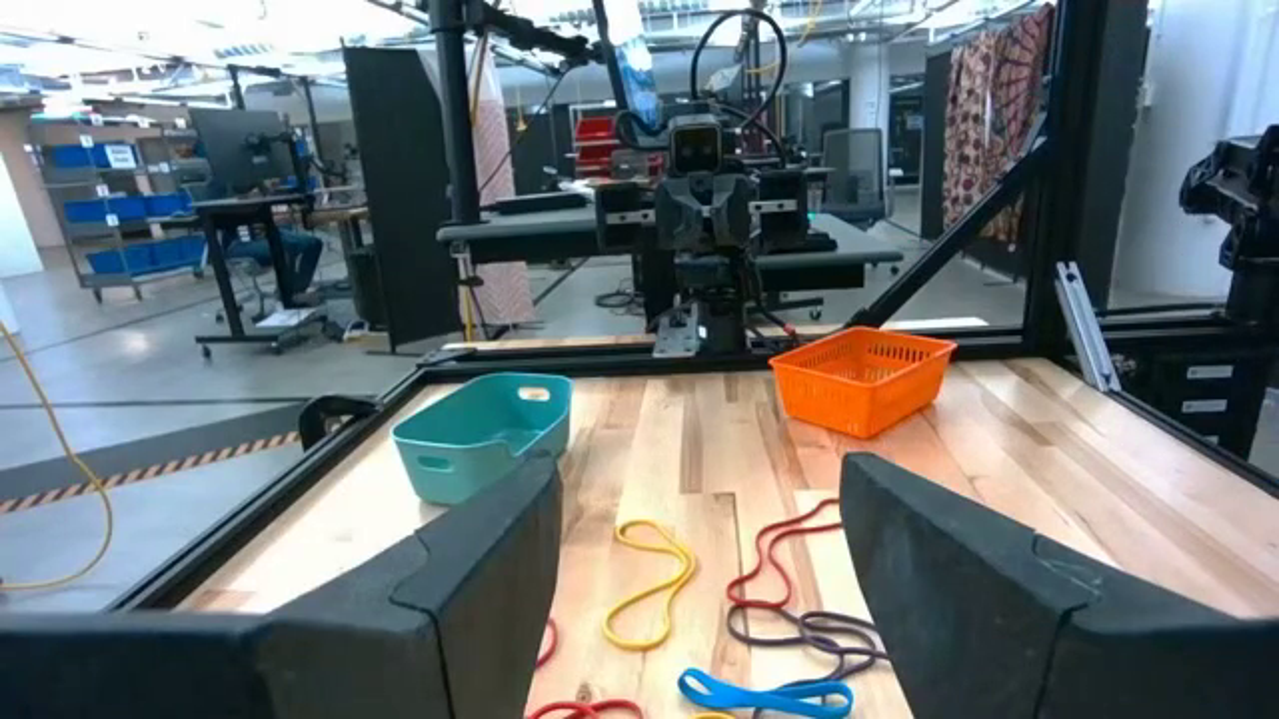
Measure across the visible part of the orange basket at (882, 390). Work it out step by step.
Physical size ≈ 15.9 cm
Edges: (773, 367), (936, 395)
Apparent size = sqrt((936 - 773)^2 + (395 - 367)^2) = 165 px
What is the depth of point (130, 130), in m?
4.621
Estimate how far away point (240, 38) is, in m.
4.359
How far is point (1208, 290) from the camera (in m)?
3.243
